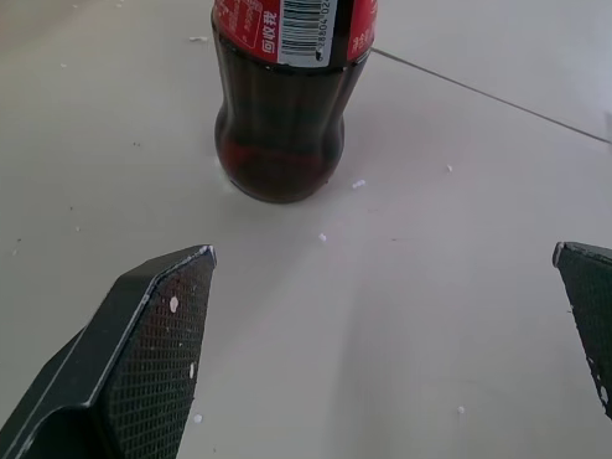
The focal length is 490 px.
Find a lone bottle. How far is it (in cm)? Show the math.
Position in the image: (288, 75)
Edge pixels: (217, 56), (359, 74)
Apparent span = √((359 − 217)² + (74 − 56)²) = 143 px
Physical span ≈ 5.0 cm
Distance from the camera = focal length × physical span / apparent span = 490 × 5.0 / 143 = 17.1 cm
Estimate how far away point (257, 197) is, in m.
0.222
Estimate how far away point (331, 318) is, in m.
0.202
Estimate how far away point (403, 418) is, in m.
0.185
